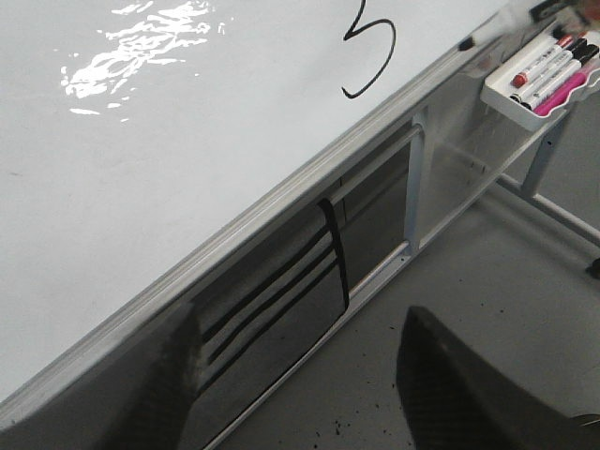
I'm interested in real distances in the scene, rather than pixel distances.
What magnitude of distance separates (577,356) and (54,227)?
1.101 meters

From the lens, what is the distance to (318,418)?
1022mm

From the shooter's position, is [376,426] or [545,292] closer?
[376,426]

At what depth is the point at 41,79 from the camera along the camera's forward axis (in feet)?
0.842

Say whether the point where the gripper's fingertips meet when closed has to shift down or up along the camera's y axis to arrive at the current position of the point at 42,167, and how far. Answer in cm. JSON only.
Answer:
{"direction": "up", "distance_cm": 5.5}

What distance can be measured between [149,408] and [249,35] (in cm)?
27.3

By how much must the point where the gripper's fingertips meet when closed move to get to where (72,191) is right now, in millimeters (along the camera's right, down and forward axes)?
(-134, -42, 158)

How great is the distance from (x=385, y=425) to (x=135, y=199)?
0.895 meters

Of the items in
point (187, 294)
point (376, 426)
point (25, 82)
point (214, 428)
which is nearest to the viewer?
point (25, 82)

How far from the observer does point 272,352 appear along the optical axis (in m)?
0.572

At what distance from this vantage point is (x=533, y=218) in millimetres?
1212

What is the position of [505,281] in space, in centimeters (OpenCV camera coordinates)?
(50.0, 18.4, 113.4)

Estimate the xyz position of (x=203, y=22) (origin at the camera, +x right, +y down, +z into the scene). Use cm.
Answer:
(-6.1, -11.6, 29.3)

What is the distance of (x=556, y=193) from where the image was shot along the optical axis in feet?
4.058

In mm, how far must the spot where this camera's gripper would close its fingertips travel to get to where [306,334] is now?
522

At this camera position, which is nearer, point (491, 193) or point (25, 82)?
point (25, 82)

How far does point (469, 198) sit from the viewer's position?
801 millimetres

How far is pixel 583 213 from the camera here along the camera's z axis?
3.927ft

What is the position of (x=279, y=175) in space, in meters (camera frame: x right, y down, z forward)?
(-0.015, -0.022, 0.338)

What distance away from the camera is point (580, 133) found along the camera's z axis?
1329mm

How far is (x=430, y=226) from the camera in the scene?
741mm

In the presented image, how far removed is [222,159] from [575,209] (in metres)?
1.171

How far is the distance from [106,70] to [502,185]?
114.4cm

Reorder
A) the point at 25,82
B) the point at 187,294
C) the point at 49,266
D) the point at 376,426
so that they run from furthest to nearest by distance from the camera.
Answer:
1. the point at 376,426
2. the point at 187,294
3. the point at 49,266
4. the point at 25,82

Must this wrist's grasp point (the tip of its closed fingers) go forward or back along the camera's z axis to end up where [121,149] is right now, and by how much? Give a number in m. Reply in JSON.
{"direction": "forward", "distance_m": 0.167}

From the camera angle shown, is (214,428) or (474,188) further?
(474,188)

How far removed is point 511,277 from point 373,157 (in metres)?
0.824
